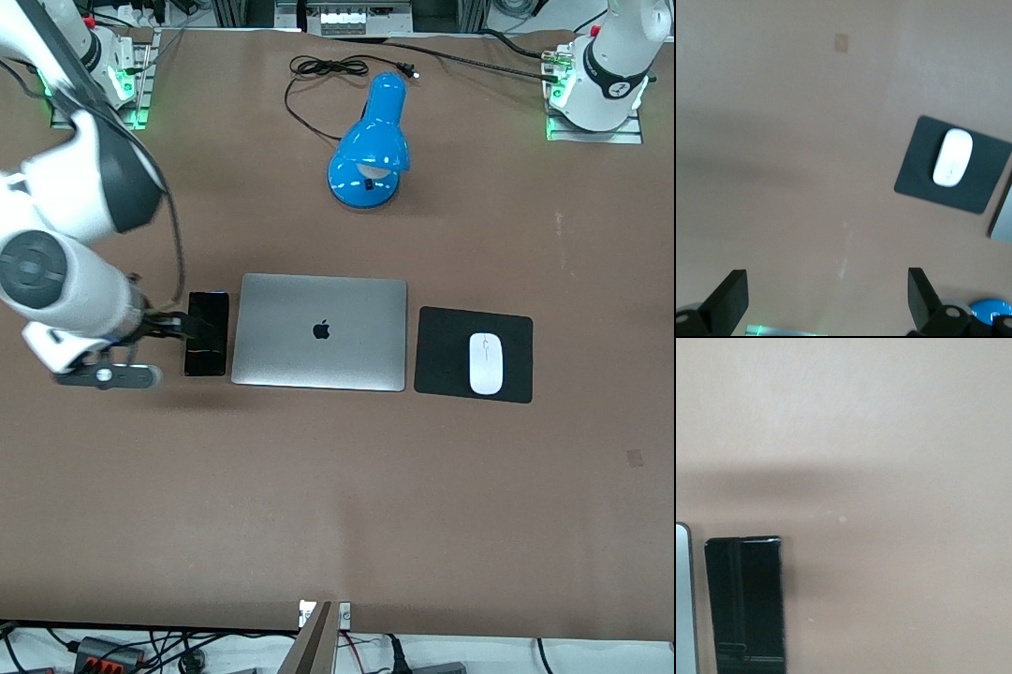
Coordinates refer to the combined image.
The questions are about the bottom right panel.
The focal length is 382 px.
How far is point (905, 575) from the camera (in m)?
0.369
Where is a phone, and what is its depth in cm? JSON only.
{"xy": [746, 611], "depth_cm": 37.2}
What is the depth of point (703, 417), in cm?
32.6
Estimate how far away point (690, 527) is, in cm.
35.4
